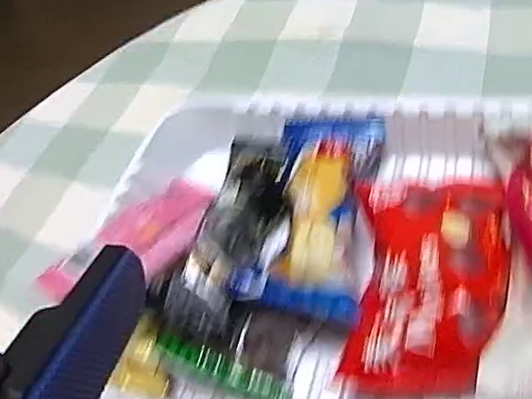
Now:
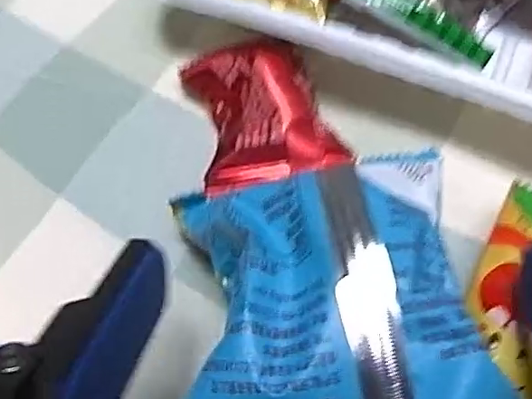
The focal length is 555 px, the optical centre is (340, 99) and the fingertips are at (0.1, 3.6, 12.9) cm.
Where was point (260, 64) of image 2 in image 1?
out of view
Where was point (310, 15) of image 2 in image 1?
[149, 387]
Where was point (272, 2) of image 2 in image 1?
[122, 378]
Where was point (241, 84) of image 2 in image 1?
out of view
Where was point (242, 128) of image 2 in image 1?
out of view
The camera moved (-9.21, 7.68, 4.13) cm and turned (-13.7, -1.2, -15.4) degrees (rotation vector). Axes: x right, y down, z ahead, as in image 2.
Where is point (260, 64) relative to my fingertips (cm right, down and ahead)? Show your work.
In image 1: out of view, so can't triangulate
Depth by eye ≈ 18.0 cm
Right of the camera = (x − centre x) × depth ÷ focal length = (260 − 340) × 18.0 ÷ 555 = -2.6 cm
Down from the camera = (y − centre y) × depth ÷ focal length = (64 − 99) × 18.0 ÷ 555 = -1.1 cm
Offset = (right, down, depth) − fingertips = (-2.6, -1.1, 18.0) − (0.1, 3.6, 12.9) = (-2.7, -4.7, 5.1) cm
Would closing now pinch that exact spot? no
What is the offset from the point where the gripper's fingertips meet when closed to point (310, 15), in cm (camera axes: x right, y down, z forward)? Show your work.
In image 1: (149, 387)
Lens distortion: too large to triangulate
Depth by eye ≈ 19.1 cm
Right of the camera = (x − centre x) × depth ÷ focal length = (310 − 340) × 19.1 ÷ 555 = -1.0 cm
Down from the camera = (y − centre y) × depth ÷ focal length = (15 − 99) × 19.1 ÷ 555 = -2.9 cm
Offset = (right, down, depth) − fingertips = (-1.0, -2.9, 19.1) − (0.1, 3.6, 12.9) = (-1.1, -6.5, 6.2) cm
Would closing now pinch that exact spot? no
